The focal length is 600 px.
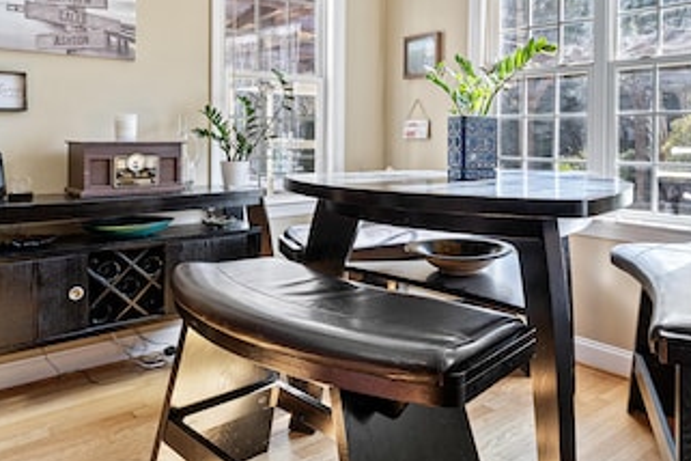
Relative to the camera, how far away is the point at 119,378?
306 cm

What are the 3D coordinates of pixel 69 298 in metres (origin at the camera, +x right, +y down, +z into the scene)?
(-1.06, 0.24, 2.62)

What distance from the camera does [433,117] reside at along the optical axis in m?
3.69

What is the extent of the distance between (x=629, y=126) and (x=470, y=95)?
124cm

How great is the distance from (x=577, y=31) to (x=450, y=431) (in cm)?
224

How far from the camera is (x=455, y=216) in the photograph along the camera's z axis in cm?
146

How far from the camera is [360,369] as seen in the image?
3.63 feet

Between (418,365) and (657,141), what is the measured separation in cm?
210

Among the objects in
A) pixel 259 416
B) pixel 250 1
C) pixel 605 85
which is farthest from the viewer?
pixel 250 1

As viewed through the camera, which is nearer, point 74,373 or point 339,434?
point 339,434

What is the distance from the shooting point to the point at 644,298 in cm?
213

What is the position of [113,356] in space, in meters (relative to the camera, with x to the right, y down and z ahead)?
(-1.10, 0.58, 3.24)

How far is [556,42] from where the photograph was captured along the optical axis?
2.97 m

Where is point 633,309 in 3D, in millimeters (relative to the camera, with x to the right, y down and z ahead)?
(1330, 355, 2686)

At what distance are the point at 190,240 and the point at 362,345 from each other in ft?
6.16

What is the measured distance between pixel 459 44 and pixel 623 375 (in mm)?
1985

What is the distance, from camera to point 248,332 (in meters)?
1.27

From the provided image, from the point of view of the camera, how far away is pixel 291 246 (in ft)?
7.41

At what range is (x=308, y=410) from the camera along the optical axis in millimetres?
1787

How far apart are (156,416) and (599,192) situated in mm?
1997

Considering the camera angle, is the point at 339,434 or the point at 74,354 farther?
the point at 74,354

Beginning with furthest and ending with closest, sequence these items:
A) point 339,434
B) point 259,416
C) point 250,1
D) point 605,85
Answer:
point 250,1
point 605,85
point 259,416
point 339,434
